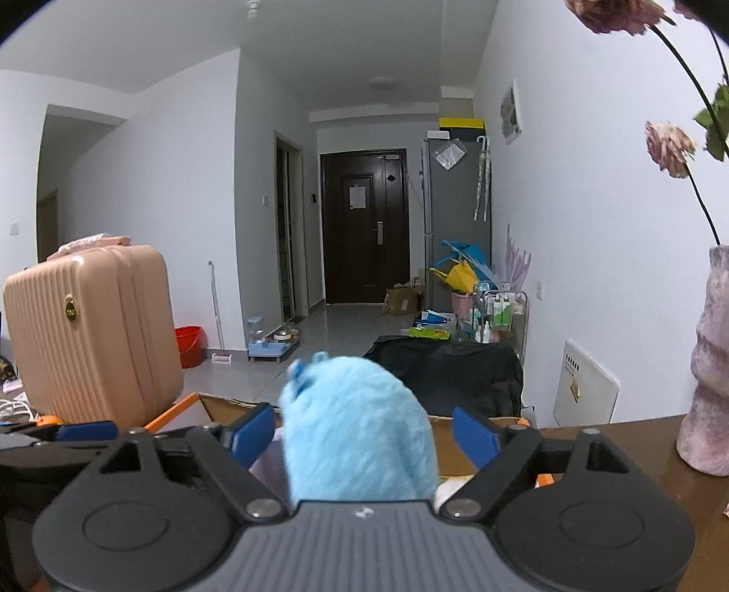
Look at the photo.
whether the light blue furry plush located at (360,433) is farther from the viewer than pixel (396,331) no
Which is farther from the spot the photo was taken from, pixel (525,452) or pixel (493,185)? pixel (493,185)
Work out how far pixel (543,114) is from the camera's viewpoint. 3.7 feet
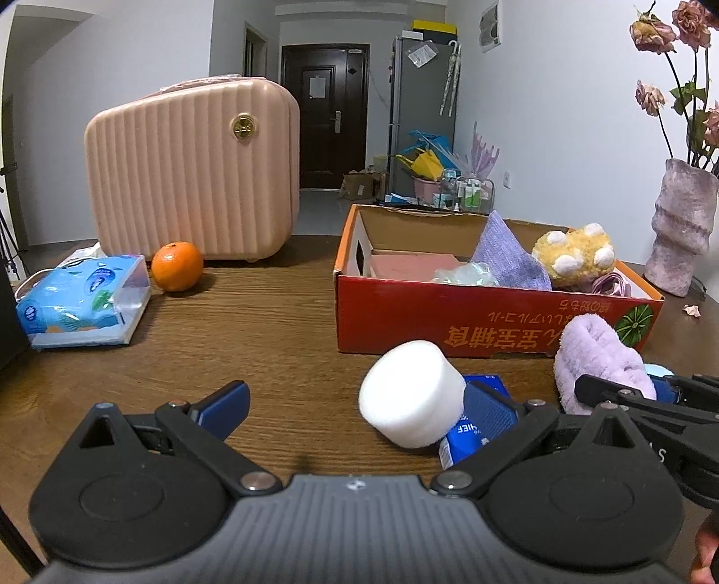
whether the white foam disc located at (411,393) is farther from the viewer than the blue handkerchief pack located at (477,422) yes
Which is farther from the spot the photo was taken from, the pink suitcase located at (193,175) or the blue tissue pack located at (86,306)? the pink suitcase
Work out how far the purple cloth located at (593,351) is from the camera's viewpoint. 0.6 feet
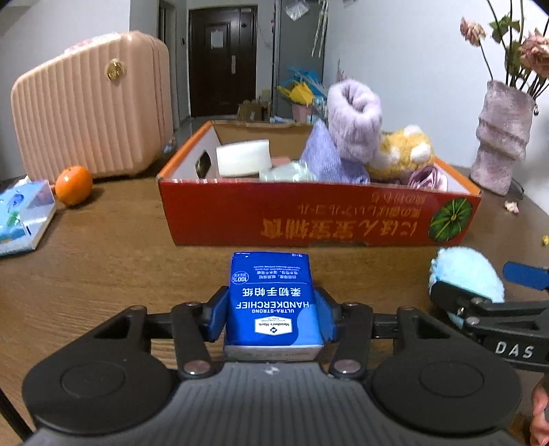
whether the tissue pack located at (273,302) is farther from the viewer than pixel (273,78) no
Which is farther from the spot the photo was taken from, pixel (84,254) or pixel (455,301)? pixel (84,254)
Work out how far pixel (304,30) is from the camera's viewpoint. 7.0 feet
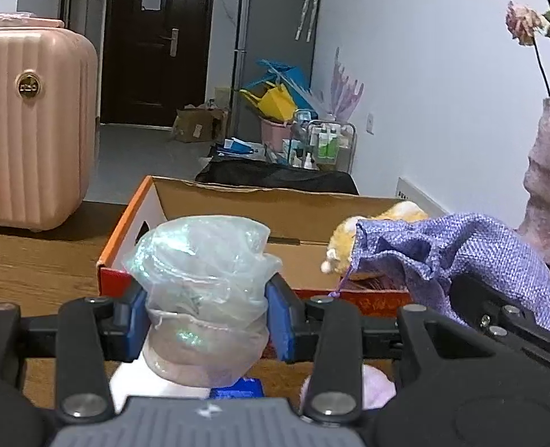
whether pixel (236,78) is farther from the viewer than the orange cardboard box located at (247,202) yes
Which is farther from the spot the photo was taken from, pixel (235,353) or pixel (502,150)? pixel (502,150)
Work out how far the translucent iridescent bag located at (204,285) is from the camera's viewpoint. 0.4 feet
